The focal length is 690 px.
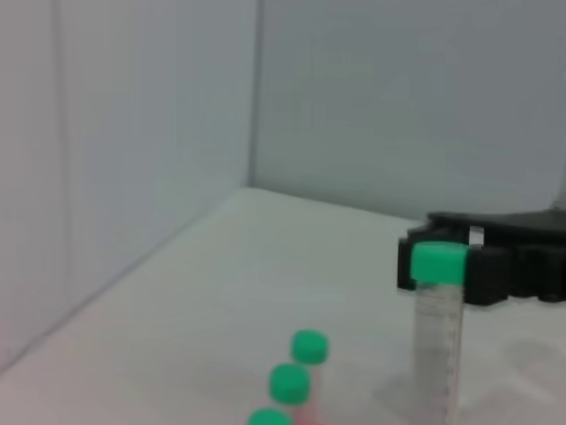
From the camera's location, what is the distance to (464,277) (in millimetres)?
330

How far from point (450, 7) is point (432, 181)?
20.5 cm

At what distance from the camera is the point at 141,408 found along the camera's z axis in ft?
1.65

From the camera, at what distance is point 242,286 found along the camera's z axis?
67.7 cm

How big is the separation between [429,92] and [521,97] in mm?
101

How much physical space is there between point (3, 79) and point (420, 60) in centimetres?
49.0

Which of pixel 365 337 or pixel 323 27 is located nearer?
pixel 365 337

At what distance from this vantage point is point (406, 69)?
80.3 centimetres

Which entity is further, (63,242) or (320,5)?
(320,5)

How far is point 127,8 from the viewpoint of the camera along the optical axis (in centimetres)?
56.6

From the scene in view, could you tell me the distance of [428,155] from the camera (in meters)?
0.83

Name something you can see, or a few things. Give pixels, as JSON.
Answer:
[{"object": "held test tube", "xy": [433, 372]}]

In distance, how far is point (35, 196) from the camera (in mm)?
509

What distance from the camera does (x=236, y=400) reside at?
519 millimetres

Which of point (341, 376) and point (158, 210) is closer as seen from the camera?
point (341, 376)

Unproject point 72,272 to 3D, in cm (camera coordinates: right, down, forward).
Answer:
(-17.3, 5.0, 57.4)

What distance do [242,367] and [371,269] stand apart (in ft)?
0.76

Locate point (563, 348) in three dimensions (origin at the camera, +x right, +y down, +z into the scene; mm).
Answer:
(255, 124, 632)
